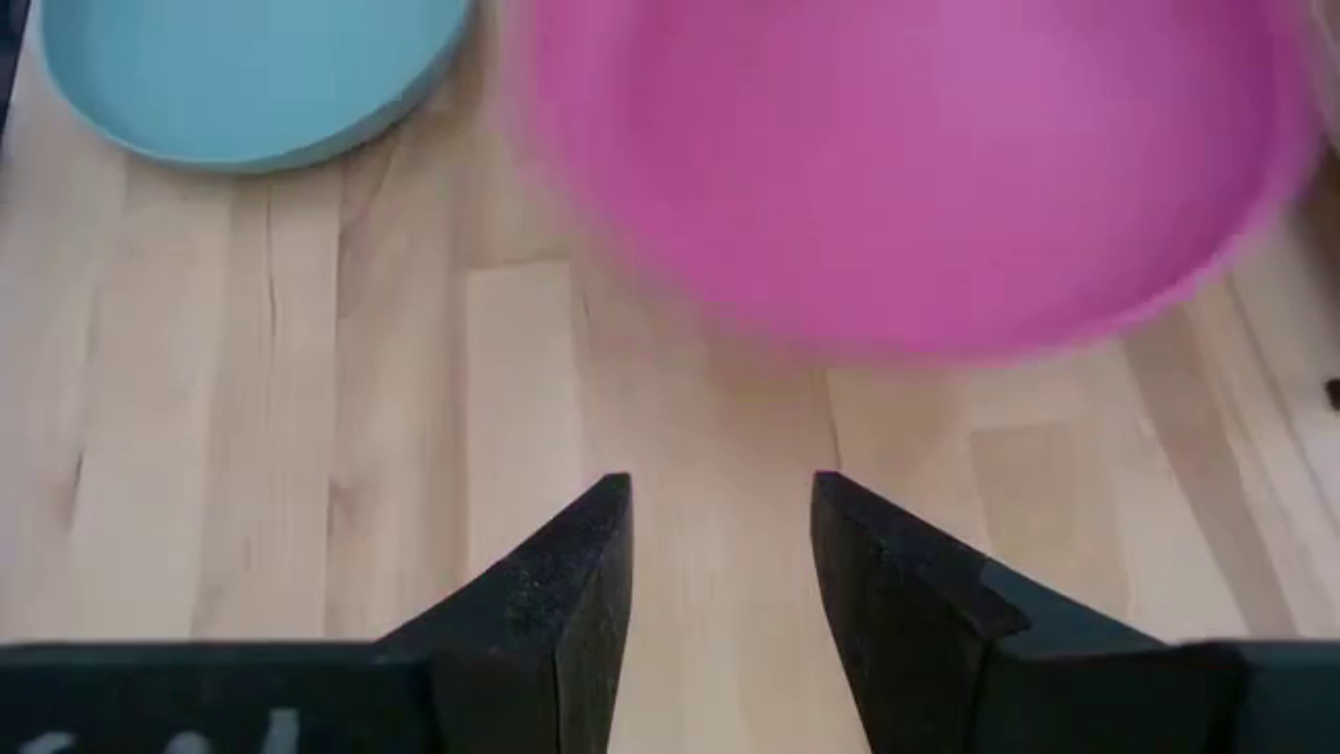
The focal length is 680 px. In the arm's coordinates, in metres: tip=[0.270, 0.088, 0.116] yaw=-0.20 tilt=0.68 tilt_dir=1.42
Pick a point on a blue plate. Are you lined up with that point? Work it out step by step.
Blue plate: pixel (231, 84)
Spot straight below the gripper: (716, 555)
Gap right in the picture ≈ -0.200 m
Gap up in the picture ≈ 0.193 m
Picture right, in the arm's axes = (cos(yaw), sin(yaw)) = (cos(-0.20), sin(-0.20)) = (0.980, -0.199)
Picture up, in the arm's axes = (-sin(yaw), cos(yaw)) = (0.199, 0.980)
Move = gap right * picture right + gap up * picture up = -0.200 * (0.980, -0.199) + 0.193 * (0.199, 0.980) = (-0.158, 0.229) m
New position = tip + move = (0.270, 0.088) + (-0.158, 0.229) = (0.112, 0.317) m
Distance to move = sqrt((-0.158)^2 + 0.229^2) = 0.278 m
Lined up (within 0.02 m)? 0.278 >= 0.02, so no
